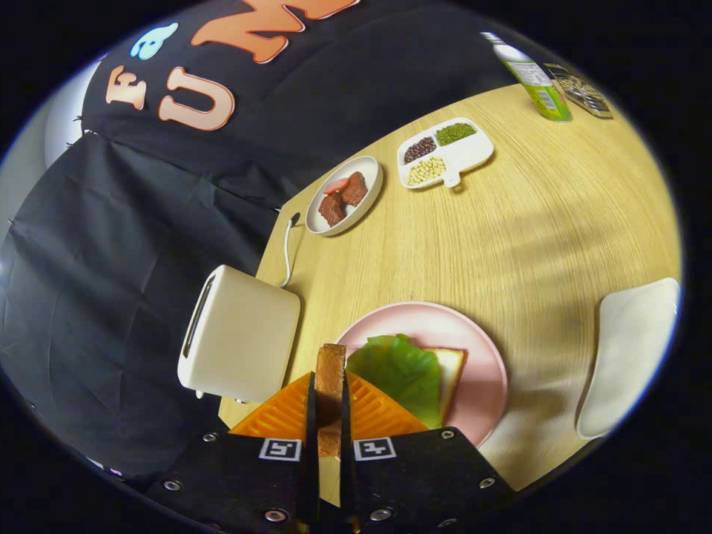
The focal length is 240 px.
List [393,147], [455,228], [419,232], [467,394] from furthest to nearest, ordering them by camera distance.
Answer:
[393,147]
[419,232]
[455,228]
[467,394]

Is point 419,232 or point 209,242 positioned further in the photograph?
point 209,242

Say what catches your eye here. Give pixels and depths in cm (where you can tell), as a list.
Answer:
- metal rack (582,90)
- leafy greens (400,371): 18.2 cm
- wooden table (538,222)
- pink plate (478,348): 17.1 cm
- green bottle (534,78)
- cream toaster (241,334): 30.2 cm

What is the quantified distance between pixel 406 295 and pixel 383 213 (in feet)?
0.557

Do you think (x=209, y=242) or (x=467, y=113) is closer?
(x=467, y=113)

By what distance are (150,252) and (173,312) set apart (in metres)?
0.303

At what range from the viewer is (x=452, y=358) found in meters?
0.177

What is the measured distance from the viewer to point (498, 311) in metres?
0.192

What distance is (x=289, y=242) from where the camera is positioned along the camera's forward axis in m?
0.592

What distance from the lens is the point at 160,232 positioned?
77.4cm

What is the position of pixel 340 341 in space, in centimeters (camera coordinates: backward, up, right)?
(-26.1, -9.6, -1.6)

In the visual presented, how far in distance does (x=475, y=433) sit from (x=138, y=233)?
3.881ft

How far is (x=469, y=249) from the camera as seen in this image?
245 millimetres

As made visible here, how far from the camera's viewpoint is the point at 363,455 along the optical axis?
0.193ft

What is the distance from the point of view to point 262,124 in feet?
1.987

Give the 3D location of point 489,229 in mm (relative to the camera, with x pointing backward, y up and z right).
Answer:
(-236, 48, 146)

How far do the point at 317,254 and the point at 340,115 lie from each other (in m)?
0.466

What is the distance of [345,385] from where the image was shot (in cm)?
12.8
